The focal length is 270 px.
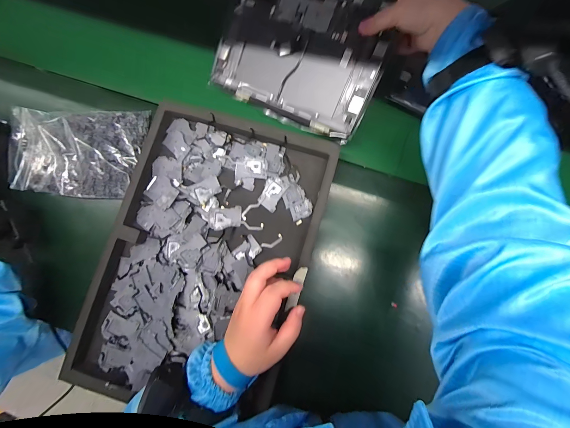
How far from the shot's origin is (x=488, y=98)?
0.245 metres

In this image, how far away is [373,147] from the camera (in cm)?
44.0

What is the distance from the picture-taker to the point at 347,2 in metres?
0.347

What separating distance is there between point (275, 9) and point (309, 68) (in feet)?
0.324

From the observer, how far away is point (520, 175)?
0.223m

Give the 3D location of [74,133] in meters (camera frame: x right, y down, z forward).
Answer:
(-0.336, -0.128, 0.432)

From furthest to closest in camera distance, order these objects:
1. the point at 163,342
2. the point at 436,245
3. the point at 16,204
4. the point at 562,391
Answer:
1. the point at 16,204
2. the point at 163,342
3. the point at 436,245
4. the point at 562,391

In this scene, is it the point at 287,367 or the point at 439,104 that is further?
the point at 287,367

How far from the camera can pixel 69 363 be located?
0.373 m

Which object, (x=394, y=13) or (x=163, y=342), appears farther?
(x=163, y=342)

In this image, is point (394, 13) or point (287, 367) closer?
point (394, 13)

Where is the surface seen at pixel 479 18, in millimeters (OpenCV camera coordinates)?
(186, -188, 250)

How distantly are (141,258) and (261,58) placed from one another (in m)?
0.350

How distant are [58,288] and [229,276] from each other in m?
0.360

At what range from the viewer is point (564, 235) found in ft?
0.670

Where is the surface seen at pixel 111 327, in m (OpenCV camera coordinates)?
(-0.249, 0.162, 0.393)

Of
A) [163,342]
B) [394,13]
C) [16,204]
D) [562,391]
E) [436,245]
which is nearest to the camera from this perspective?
[562,391]

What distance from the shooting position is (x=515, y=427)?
15.1 cm

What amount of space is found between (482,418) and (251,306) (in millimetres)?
206

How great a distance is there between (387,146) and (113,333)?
0.502 metres

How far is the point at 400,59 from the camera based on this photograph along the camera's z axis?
40.1 centimetres

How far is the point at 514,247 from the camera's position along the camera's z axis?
20.3cm

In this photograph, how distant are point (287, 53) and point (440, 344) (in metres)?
0.408
